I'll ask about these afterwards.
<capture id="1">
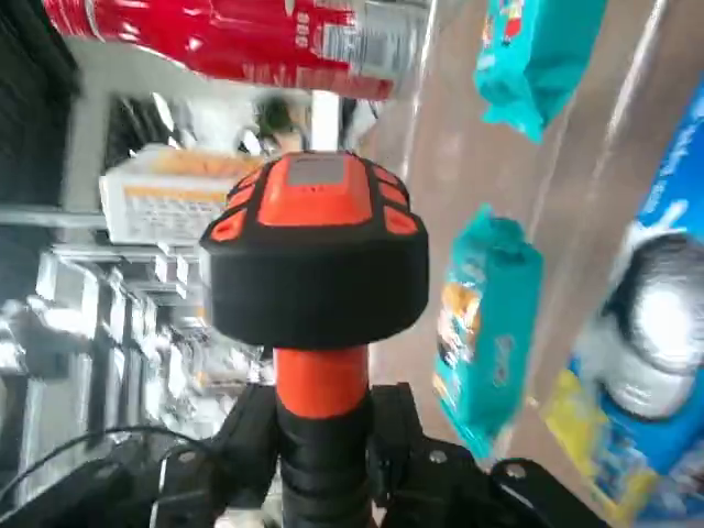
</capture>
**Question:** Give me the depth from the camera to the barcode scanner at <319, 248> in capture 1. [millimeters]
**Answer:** 84

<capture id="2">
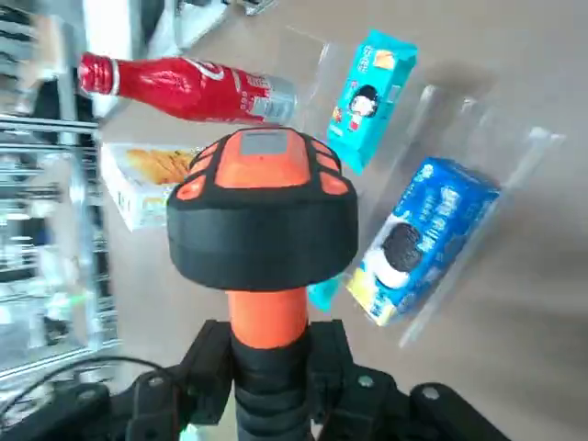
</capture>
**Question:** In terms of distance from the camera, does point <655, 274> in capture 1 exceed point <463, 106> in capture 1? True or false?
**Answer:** false

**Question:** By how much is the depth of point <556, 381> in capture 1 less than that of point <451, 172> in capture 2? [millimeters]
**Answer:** 83

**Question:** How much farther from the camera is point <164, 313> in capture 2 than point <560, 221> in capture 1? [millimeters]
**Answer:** 772

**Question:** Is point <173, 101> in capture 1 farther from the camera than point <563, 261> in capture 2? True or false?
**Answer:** true

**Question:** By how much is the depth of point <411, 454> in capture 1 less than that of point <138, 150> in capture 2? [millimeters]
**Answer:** 239

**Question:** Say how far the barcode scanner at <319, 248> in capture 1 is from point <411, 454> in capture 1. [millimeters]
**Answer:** 59

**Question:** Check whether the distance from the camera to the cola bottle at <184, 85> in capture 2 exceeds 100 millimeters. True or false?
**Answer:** true

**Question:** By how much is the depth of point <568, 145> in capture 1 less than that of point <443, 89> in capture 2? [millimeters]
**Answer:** 71

